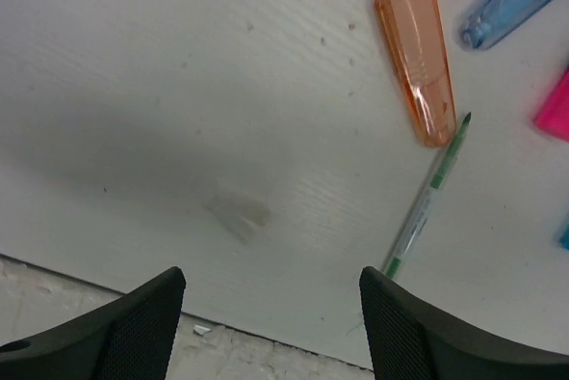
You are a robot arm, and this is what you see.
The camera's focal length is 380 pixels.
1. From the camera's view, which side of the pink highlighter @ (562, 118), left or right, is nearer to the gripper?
left
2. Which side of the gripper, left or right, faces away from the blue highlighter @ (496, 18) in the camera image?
left
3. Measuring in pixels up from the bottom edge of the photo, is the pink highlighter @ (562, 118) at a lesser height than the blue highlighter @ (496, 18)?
yes
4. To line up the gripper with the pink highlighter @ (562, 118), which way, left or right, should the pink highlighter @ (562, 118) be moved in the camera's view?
left
